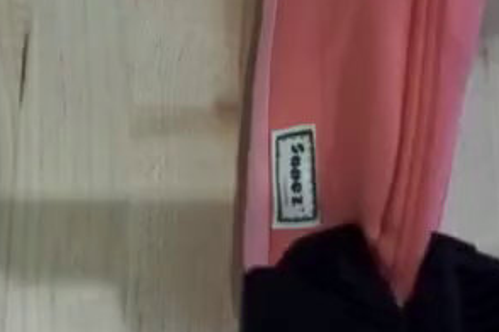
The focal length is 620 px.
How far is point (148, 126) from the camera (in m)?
0.261
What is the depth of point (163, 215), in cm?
25.6
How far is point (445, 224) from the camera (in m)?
0.280
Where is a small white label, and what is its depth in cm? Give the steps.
Pixel: (296, 214)
Endpoints: (294, 128), (297, 227)
Size in pixels = sqrt((297 - 294)^2 + (227 - 128)^2) = 99 px
True size: about 3.4 cm
Depth = focal length * true size / size in pixels = 620 * 3.4 / 99 = 21.3 cm
